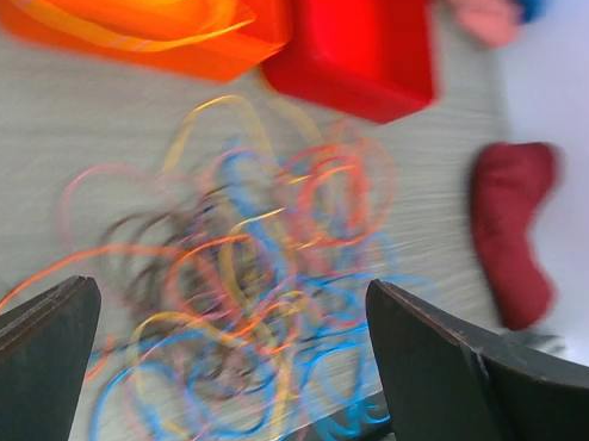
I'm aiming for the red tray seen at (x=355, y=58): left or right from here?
Right

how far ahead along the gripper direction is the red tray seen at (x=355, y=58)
36.0cm

